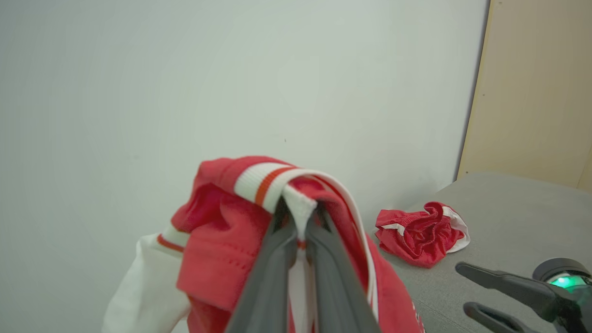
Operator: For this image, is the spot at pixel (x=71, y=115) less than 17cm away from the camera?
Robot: No
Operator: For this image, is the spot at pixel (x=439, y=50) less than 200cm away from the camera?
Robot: Yes
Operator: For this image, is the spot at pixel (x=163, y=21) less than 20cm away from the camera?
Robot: No
